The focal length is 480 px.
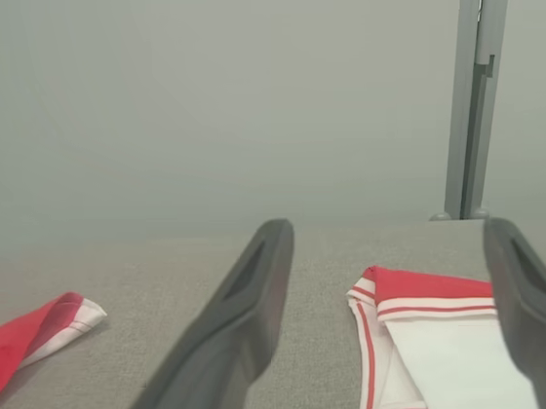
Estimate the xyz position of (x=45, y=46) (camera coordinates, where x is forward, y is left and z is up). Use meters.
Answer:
(0.710, 0.292, 0.209)

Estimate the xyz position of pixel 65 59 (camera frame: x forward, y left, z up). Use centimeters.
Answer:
(71.5, 26.8, 19.4)

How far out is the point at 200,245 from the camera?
0.47 metres

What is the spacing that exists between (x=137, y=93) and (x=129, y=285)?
0.39 metres

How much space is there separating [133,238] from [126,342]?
0.49 m

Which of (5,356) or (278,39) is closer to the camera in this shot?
(5,356)

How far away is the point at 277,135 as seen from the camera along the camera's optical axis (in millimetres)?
736

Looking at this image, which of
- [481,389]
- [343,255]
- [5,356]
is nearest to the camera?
[481,389]

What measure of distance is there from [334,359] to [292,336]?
0.121 feet

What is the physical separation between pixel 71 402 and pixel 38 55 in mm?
552

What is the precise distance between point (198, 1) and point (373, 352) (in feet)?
1.79

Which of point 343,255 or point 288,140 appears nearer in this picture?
point 343,255

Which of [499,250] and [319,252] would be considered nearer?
[499,250]

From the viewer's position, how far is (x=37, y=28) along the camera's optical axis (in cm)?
70.1

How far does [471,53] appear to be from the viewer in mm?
668

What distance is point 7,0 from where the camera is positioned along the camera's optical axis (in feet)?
2.26

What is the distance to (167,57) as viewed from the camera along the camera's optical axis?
2.308 feet

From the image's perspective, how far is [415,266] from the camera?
0.39m

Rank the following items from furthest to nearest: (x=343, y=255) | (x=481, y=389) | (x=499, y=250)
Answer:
(x=343, y=255) > (x=481, y=389) > (x=499, y=250)

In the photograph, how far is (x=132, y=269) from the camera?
443 millimetres

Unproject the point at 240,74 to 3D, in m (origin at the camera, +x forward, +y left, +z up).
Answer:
(0.704, 0.043, 0.183)

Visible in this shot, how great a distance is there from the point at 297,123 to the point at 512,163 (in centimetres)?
35.9

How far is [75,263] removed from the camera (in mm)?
467
